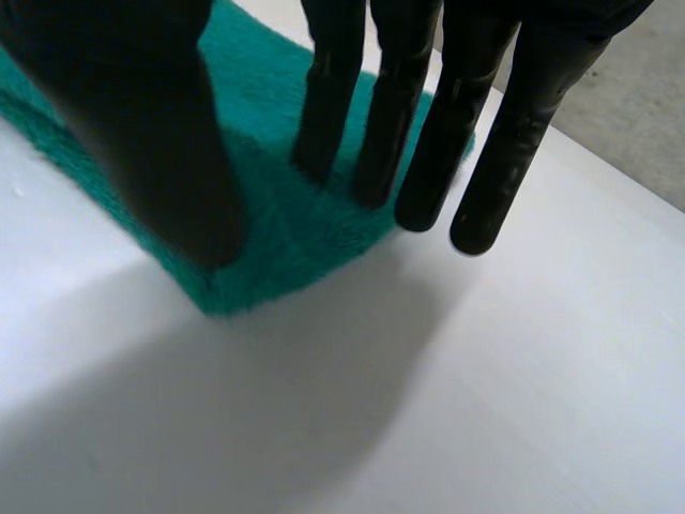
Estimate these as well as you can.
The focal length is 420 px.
Say how far the surface at (597, 107) is from the surface at (666, 20).
roughly 4.3 inches
How far off is the surface at (663, 261) from whoever took this picture?
roughly 13.7 inches
camera to the surface at (526, 262) distance pls
roughly 10.1 inches
